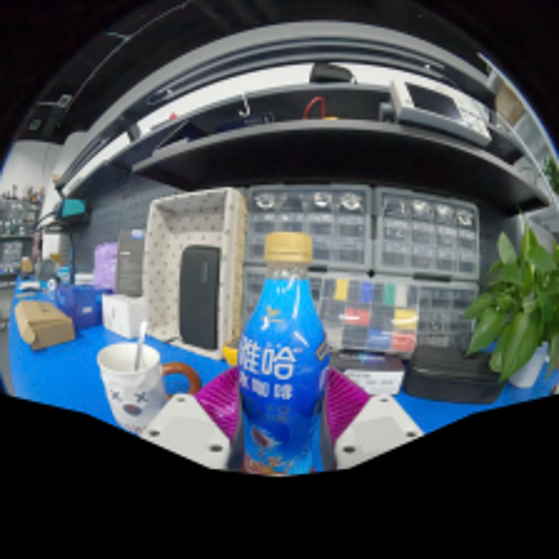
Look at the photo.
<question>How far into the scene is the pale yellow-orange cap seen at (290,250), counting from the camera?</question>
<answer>10.4 centimetres.</answer>
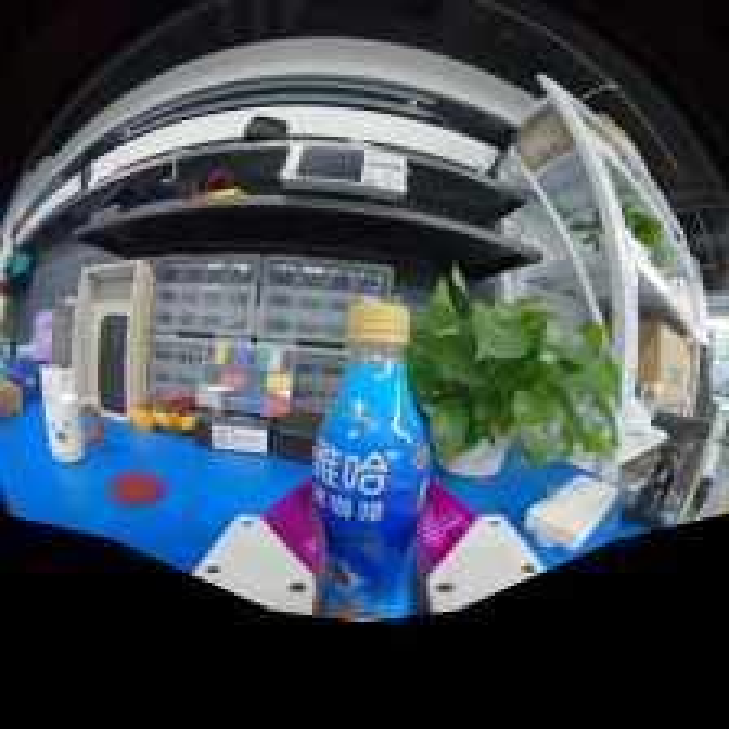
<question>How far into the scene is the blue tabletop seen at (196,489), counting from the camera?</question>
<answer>29.5 centimetres.</answer>
